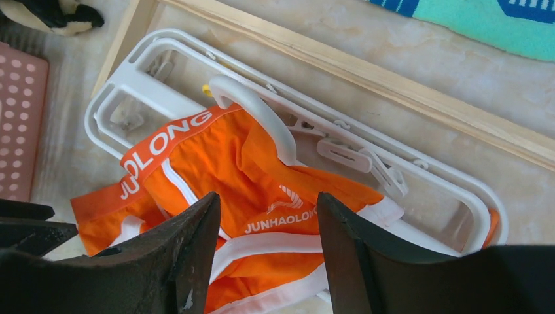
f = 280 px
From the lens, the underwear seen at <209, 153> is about 21.9cm away.
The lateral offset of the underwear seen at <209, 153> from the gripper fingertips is 4.9cm to the left.
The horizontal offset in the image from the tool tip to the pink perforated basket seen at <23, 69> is 28.4cm to the left.
